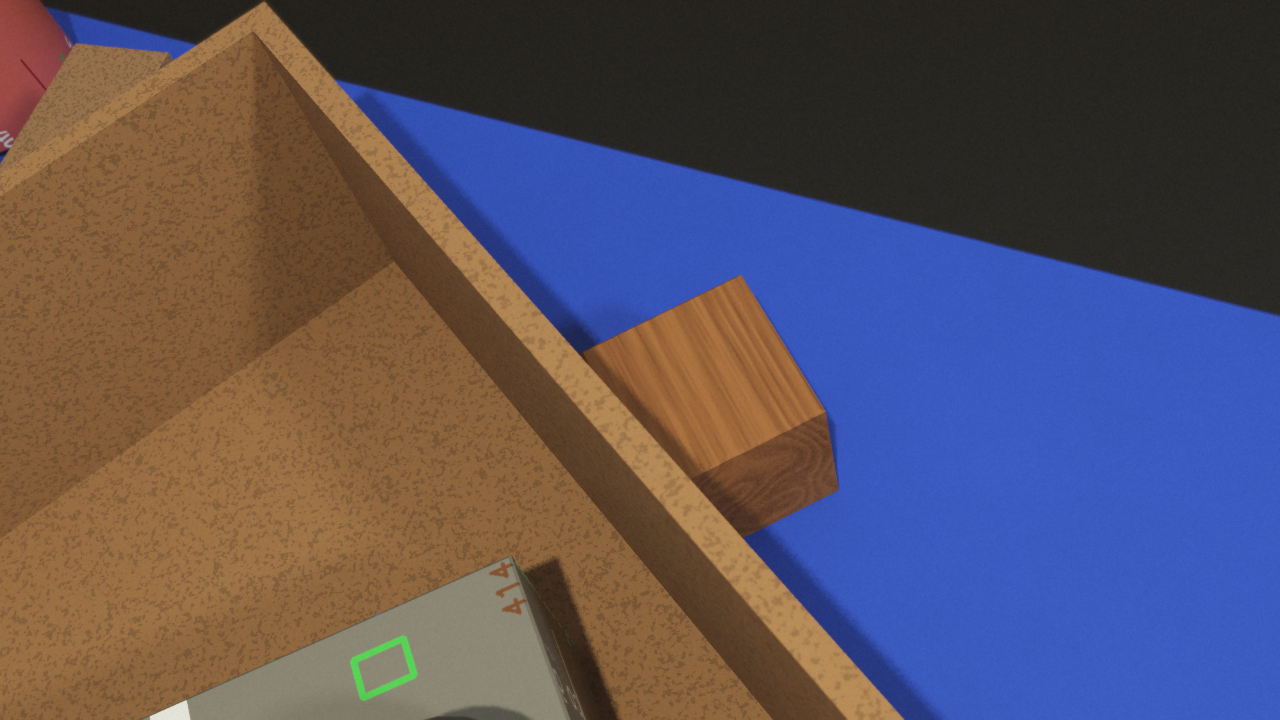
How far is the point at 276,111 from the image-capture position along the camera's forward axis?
1.352ft

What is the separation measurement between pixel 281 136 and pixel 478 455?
118mm

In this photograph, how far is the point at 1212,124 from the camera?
123.0 cm

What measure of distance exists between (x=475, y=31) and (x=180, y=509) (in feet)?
3.618

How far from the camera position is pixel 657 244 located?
18.58 inches

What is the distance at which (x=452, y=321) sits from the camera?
44.0 centimetres

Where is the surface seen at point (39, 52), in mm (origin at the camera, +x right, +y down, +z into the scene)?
(-240, -123, 543)

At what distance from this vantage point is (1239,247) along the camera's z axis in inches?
45.72

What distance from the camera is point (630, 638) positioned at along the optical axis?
0.398m

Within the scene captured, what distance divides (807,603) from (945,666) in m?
0.043

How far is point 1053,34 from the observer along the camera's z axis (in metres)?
1.318

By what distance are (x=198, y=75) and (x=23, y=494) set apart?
163 mm

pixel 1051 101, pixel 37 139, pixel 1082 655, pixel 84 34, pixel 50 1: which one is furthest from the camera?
pixel 50 1

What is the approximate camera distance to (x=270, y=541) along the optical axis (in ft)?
1.437

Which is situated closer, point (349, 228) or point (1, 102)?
point (349, 228)

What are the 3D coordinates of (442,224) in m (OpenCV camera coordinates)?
(-0.049, -0.034, 0.338)

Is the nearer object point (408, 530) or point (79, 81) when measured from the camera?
point (408, 530)
